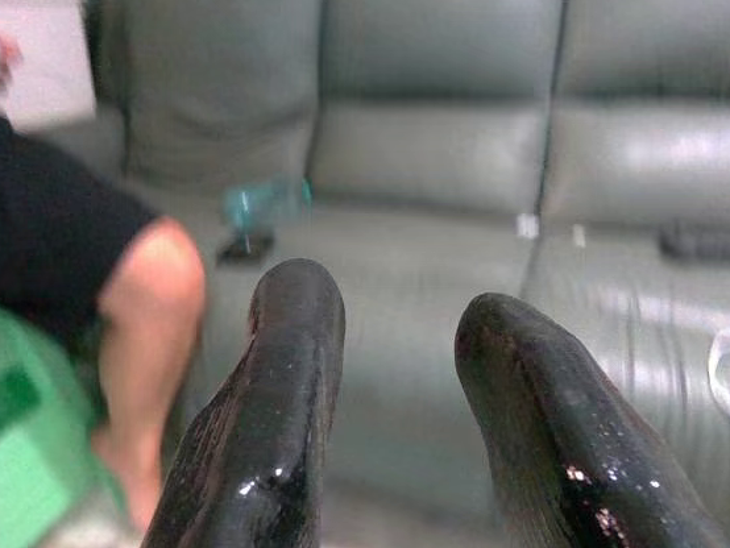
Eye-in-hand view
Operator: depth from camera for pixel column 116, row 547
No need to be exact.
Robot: About 89 cm from the camera.
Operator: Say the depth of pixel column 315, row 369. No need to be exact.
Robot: I'd say 7 cm.
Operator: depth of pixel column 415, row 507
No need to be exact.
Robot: The camera is 84 cm from pixel column 415, row 507.
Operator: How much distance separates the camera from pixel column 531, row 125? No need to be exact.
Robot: About 103 cm from the camera.
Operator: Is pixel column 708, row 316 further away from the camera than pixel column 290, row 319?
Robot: Yep
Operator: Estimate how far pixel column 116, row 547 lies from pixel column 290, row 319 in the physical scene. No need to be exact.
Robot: About 101 cm apart.
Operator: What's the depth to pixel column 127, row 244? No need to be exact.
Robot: I'd estimate 65 cm.
